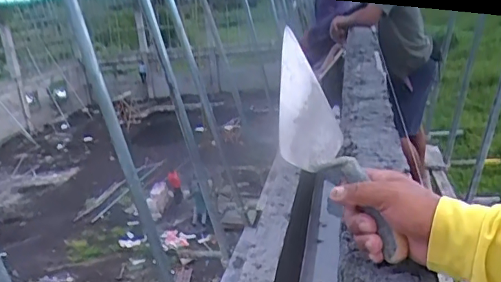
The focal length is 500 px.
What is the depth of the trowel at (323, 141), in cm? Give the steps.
Edges: (283, 31), (405, 258)
Actual span ≈ 29.6 cm
Span in pixels = √((405 − 283)² + (258 − 31)²) = 258 px
Depth = focal length × actual span ÷ span in pixels = 500 × 29.6 ÷ 258 = 57.4 cm
